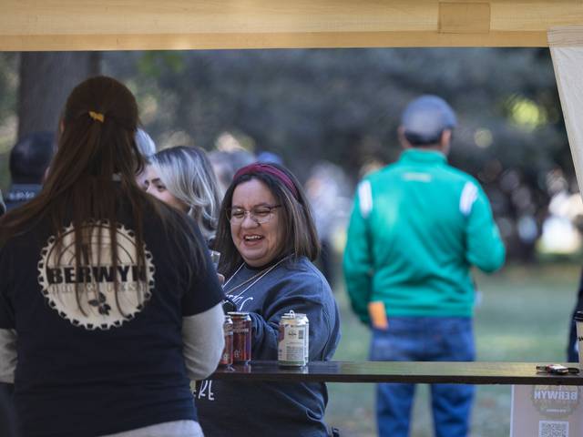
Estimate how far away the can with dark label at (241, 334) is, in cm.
660.2
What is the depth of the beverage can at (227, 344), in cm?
651.3
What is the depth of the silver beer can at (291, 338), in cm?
652.8
